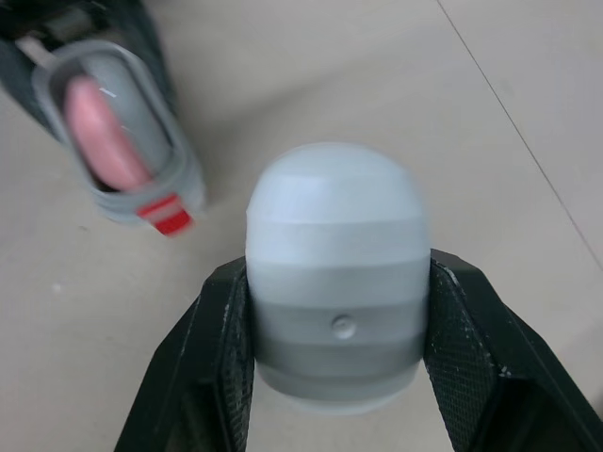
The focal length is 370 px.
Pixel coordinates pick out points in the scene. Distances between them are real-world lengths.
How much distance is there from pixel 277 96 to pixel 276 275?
0.20 meters

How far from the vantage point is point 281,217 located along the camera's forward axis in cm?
7.7

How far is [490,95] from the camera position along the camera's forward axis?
27.3cm

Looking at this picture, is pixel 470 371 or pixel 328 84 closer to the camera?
pixel 470 371

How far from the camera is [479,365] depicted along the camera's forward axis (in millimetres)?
62

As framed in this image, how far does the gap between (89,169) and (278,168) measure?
0.09m

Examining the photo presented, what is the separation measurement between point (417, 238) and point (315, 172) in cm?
2.7

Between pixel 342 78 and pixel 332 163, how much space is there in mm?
198

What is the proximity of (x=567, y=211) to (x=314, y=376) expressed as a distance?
0.27 meters

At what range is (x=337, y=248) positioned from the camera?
0.242 ft

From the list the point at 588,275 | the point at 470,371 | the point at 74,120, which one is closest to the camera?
the point at 470,371

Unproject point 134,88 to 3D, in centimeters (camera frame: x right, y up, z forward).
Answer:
(-6.3, 5.1, 13.7)

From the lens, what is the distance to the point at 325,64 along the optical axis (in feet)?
0.84

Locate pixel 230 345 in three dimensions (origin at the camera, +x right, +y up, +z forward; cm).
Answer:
(-1.3, -2.1, 6.5)

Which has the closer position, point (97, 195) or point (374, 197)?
point (374, 197)

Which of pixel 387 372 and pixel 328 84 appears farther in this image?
pixel 328 84

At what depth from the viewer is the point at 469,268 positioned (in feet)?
0.25

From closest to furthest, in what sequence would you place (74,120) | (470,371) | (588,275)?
(470,371)
(74,120)
(588,275)

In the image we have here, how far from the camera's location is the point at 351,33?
0.27 metres

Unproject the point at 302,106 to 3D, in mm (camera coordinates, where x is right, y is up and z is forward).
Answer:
(0, 80, 247)

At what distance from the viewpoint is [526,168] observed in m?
0.26

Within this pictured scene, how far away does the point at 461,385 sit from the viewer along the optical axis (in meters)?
0.07

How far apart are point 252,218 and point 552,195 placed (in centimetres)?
26.2
